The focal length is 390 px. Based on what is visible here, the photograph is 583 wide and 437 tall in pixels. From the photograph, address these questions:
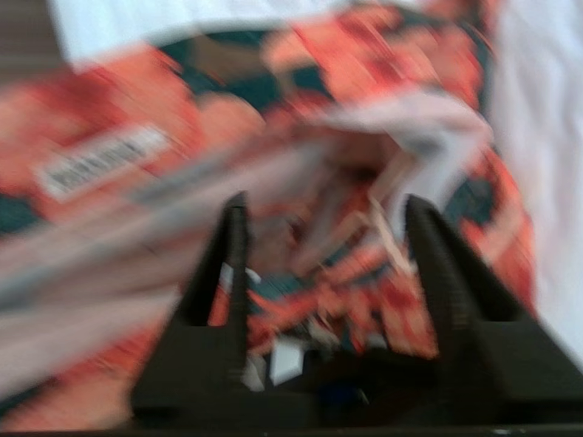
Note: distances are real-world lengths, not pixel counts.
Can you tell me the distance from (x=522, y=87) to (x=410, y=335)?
0.29m

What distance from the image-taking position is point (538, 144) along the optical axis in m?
0.33

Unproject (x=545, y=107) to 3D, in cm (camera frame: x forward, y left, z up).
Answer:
(32.2, -21.1, 9.2)

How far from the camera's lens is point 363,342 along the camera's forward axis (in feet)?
1.65

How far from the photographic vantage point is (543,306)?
1.219ft

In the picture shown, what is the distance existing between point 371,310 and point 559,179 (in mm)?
250

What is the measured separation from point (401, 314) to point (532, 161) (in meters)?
0.22

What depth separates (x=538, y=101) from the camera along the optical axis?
1.059 ft

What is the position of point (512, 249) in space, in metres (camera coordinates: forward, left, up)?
(0.362, -0.206, -0.028)

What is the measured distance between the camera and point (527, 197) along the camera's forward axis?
348mm

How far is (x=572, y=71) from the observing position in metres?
0.30

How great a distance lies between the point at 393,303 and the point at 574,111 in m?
0.27

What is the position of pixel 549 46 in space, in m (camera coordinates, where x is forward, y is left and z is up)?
(0.307, -0.205, 0.137)

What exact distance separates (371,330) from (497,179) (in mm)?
240

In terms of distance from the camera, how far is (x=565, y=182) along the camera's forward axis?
328 millimetres

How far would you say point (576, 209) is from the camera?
0.33 meters

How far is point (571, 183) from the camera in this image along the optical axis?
0.33 metres
